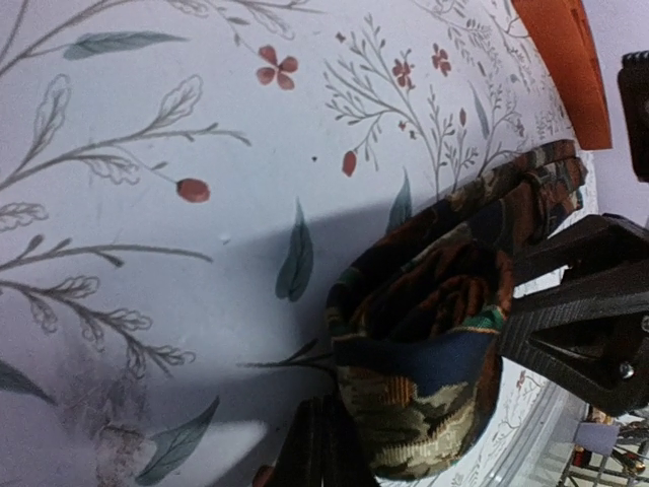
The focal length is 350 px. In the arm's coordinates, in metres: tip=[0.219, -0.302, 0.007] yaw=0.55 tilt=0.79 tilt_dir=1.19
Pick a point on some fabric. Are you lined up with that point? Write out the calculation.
Fabric: at (418, 309)
Spot straight below the gripper: (322, 413)
Error right in the picture ~ 0.013 m
Error up in the picture ~ 0.033 m
Picture right, in the arm's axes = (cos(yaw), sin(yaw)) = (cos(0.55), sin(0.55)) = (0.853, 0.523)
Picture up, in the arm's axes = (-sin(yaw), cos(yaw)) = (-0.523, 0.853)
Move = error right * picture right + error up * picture up = 0.013 * (0.853, 0.523) + 0.033 * (-0.523, 0.853) = (-0.006, 0.035) m
New position = tip + move = (0.219, -0.302) + (-0.006, 0.035) = (0.213, -0.267) m
Distance to move = sqrt((-0.006)**2 + 0.035**2) = 0.036 m
Lined up (within 0.02 m)? 0.036 >= 0.02, so no
